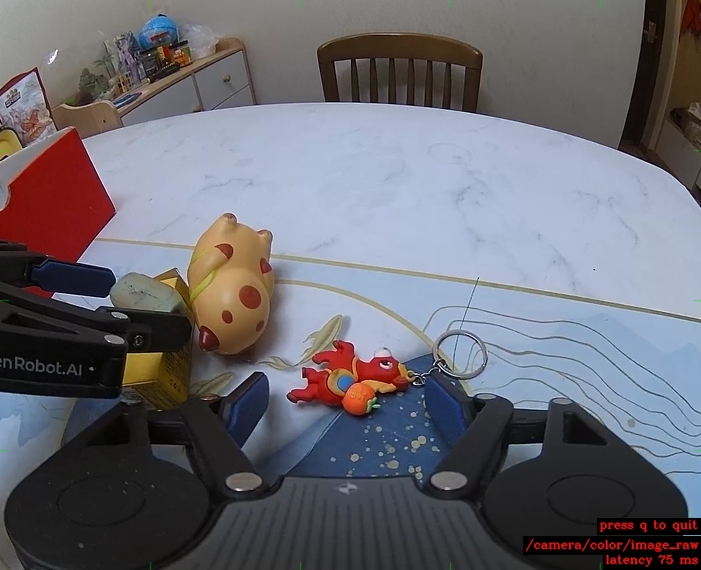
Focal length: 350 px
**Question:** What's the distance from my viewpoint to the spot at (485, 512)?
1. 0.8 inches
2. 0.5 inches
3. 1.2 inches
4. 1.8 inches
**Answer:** 4

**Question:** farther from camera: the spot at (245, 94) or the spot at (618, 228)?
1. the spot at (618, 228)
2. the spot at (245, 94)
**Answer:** 2

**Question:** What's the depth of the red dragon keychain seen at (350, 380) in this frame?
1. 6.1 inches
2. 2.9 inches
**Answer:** 1

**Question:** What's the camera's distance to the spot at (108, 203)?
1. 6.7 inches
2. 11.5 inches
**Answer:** 2

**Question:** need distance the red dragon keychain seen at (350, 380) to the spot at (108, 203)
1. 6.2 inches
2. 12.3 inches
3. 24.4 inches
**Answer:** 2

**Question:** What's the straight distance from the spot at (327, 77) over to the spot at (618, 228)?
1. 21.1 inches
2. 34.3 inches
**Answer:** 2

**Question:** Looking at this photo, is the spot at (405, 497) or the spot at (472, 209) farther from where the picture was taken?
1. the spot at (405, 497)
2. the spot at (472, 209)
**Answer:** 2

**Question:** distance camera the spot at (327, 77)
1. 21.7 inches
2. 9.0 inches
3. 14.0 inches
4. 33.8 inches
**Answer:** 4

